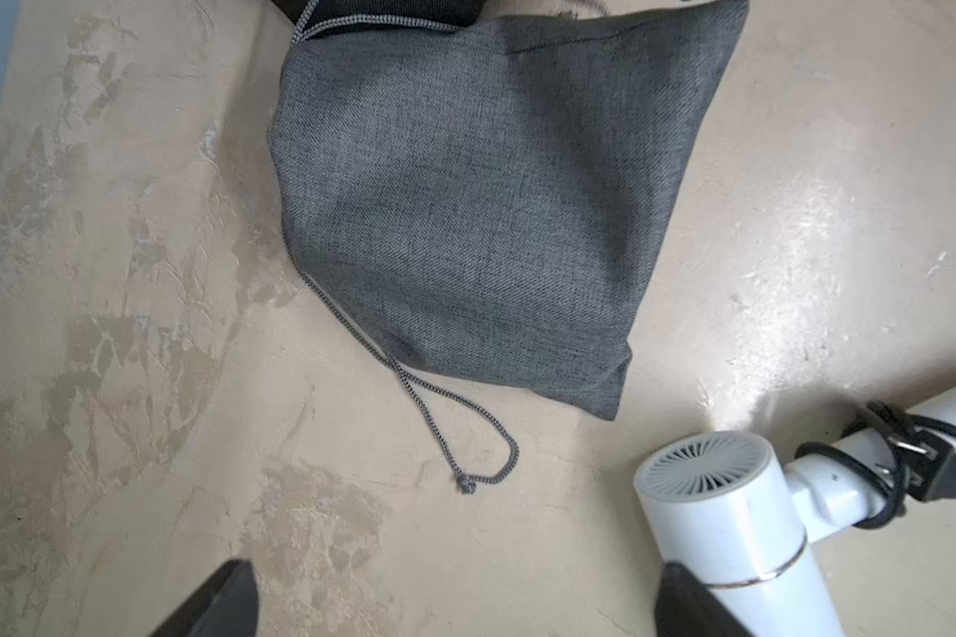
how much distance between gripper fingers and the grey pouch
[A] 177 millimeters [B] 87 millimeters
A
